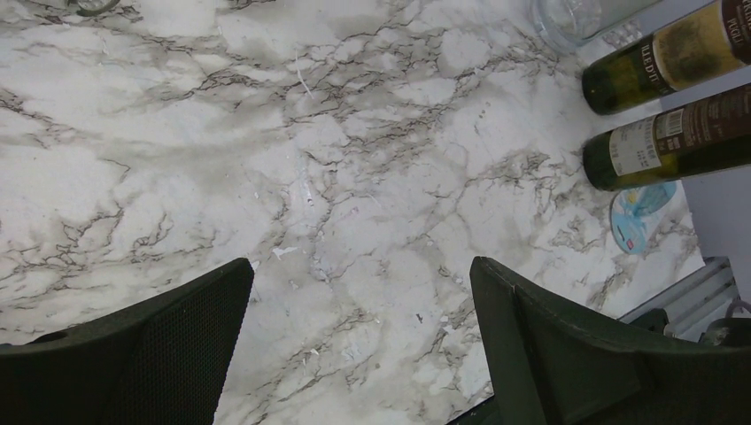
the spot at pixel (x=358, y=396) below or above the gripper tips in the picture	Below.
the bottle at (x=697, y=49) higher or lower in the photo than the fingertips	Higher.
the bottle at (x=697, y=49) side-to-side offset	Right: 32.8cm.
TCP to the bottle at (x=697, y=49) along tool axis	28.9cm.
